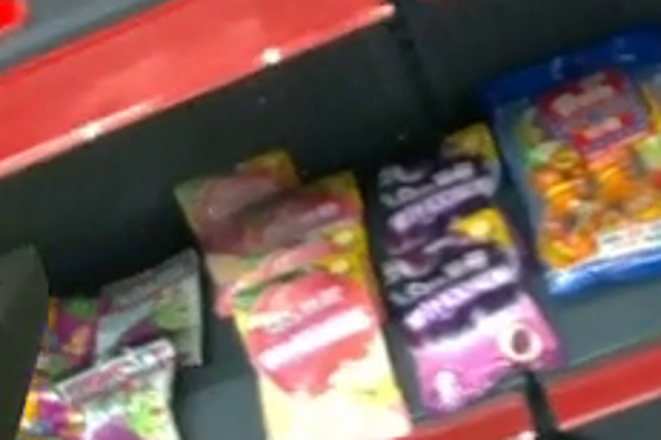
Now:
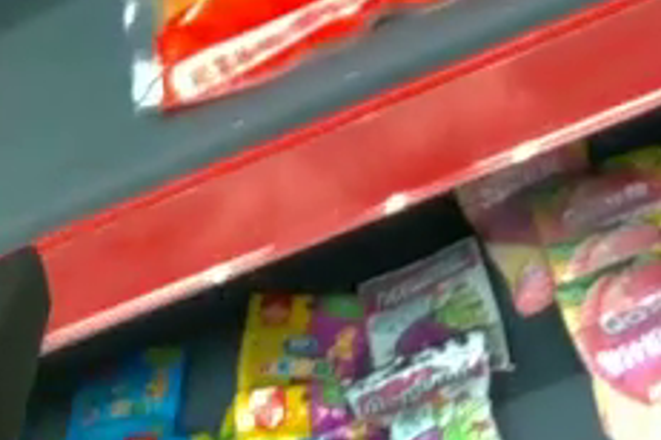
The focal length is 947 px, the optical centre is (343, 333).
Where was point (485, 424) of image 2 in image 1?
[160, 410]
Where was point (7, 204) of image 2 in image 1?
out of view
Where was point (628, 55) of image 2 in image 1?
[1, 122]
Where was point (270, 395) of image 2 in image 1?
hidden
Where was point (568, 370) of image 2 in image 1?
[244, 365]
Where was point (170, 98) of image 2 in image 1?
out of view
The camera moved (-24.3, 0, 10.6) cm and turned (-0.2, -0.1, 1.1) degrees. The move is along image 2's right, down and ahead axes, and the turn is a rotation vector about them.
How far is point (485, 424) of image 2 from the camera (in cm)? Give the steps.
In image 1: (160, 410)
Lens distortion: small
Without the rotation = (160, 410) rotated by (0.2, 0.1, -1.1) degrees = (163, 410)
Disparity in x = 163 − 485 = -322 px
Pixels from centre = 163 − 343 = -180 px
Depth = (focal length × move right − pixels from centre × move ahead) ÷ disparity = (947 × (-24.3) − (-180) × 10.6) ÷ (-322) = (-23012.1 − (-1908)) ÷ (-322) = -21104.1 ÷ (-322) = 65.5 cm
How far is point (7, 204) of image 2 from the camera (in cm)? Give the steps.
In image 1: out of view, so can't triangulate
Depth by eye ≈ 35.0 cm
